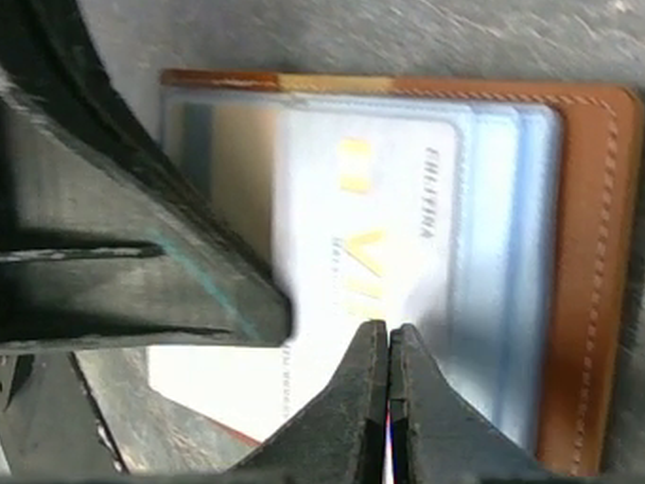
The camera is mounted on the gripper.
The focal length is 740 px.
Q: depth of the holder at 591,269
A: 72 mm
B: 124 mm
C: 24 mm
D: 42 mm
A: B
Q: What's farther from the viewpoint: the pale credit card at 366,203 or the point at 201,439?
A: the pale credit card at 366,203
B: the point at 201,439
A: B
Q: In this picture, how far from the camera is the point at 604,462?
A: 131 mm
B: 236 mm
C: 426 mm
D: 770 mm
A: A
